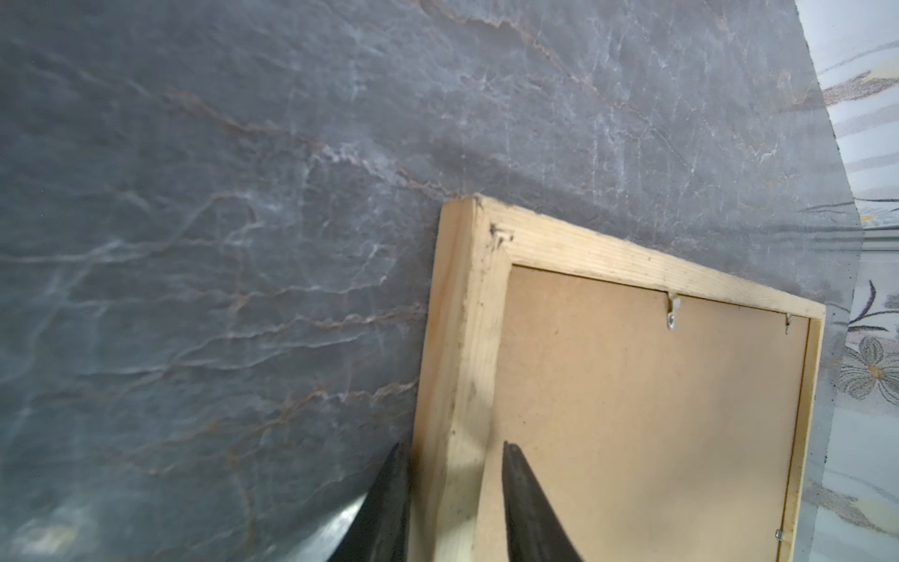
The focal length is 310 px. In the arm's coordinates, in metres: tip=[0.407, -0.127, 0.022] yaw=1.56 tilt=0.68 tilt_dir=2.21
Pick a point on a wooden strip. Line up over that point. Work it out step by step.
Wooden strip: pixel (816, 326)
Going straight down, the gripper lands at: (457, 459)
Offset right in the image ~ 0.440 m
Offset up in the image ~ -0.016 m (measured parallel to the ground, though from here the point appears above the landing spot)
Image right, in the arm's axes = (cos(yaw), sin(yaw)) = (cos(1.56), sin(1.56)) = (0.011, 1.000)
Image up, in the arm's axes = (-sin(yaw), cos(yaw)) = (-1.000, 0.011)
Move = offset right * image right + offset up * image up = 0.440 * (0.011, 1.000) + (-0.016) * (-1.000, 0.011) = (0.021, 0.440) m
Target = tip + move = (0.407, -0.127) + (0.021, 0.440) = (0.428, 0.313) m
Length of the move = sqrt(0.021**2 + 0.440**2) = 0.441 m
Lined up to begin with (within 0.02 m)? 0.441 >= 0.02, so no
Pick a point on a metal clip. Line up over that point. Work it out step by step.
Metal clip: pixel (672, 309)
Going straight down, the gripper lands at: (457, 459)
Offset right in the image ~ 0.136 m
Offset up in the image ~ 0.029 m
Image right, in the arm's axes = (cos(yaw), sin(yaw)) = (cos(1.56), sin(1.56)) = (0.011, 1.000)
Image up, in the arm's axes = (-sin(yaw), cos(yaw)) = (-1.000, 0.011)
Move = offset right * image right + offset up * image up = 0.136 * (0.011, 1.000) + 0.029 * (-1.000, 0.011) = (-0.028, 0.136) m
Target = tip + move = (0.407, -0.127) + (-0.028, 0.136) = (0.379, 0.009) m
Length of the move = sqrt((-0.028)**2 + 0.136**2) = 0.139 m
Lined up to begin with (within 0.02 m)? 0.139 >= 0.02, so no
